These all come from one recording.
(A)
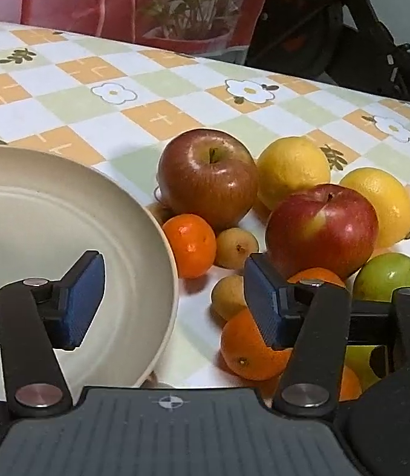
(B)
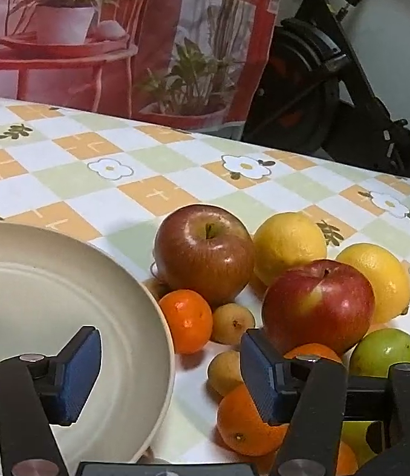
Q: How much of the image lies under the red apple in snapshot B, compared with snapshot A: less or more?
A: less
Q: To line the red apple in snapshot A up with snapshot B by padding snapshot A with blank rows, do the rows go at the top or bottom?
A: top
